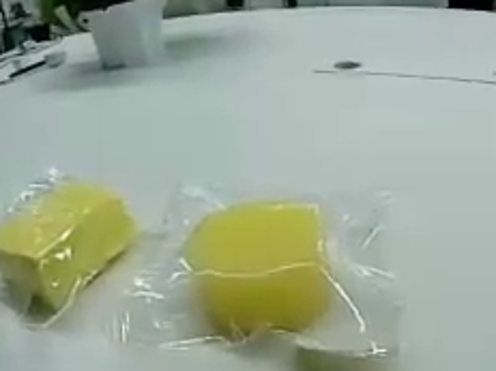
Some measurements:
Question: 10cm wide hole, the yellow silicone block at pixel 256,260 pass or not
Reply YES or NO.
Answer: YES

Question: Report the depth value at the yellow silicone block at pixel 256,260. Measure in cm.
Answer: It's roughly 22.2cm from the lens.

